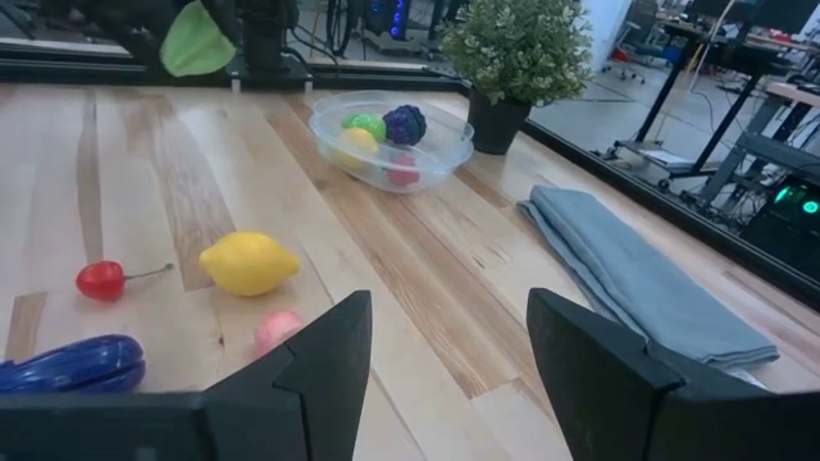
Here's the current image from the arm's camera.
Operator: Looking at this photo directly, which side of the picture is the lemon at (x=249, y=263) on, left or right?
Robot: left
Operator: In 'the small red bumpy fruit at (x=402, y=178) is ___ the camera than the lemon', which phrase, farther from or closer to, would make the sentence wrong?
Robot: closer to
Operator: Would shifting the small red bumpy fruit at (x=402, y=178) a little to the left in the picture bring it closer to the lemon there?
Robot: yes
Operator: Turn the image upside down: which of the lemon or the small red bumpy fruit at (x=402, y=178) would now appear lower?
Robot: the small red bumpy fruit
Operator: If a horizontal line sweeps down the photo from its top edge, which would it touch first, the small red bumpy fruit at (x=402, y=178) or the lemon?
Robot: the small red bumpy fruit
